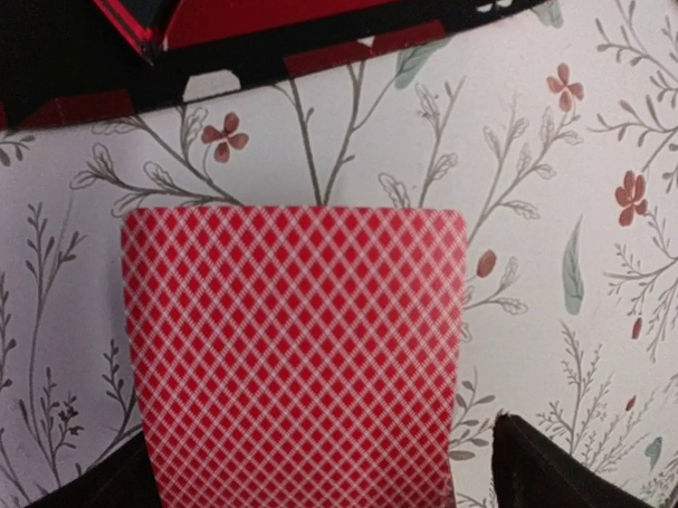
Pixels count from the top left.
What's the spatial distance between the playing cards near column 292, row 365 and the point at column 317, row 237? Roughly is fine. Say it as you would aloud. Two centimetres.
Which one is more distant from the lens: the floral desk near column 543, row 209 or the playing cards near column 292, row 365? The floral desk.
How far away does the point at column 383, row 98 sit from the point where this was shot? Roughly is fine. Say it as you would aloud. Nine centimetres.
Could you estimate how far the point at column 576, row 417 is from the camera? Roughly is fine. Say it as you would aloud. Twelve centimetres.
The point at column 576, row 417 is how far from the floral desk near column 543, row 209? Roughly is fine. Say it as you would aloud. Eight centimetres.
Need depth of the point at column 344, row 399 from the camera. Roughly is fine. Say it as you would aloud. Seven centimetres.
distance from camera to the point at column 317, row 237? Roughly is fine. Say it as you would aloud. Six centimetres.
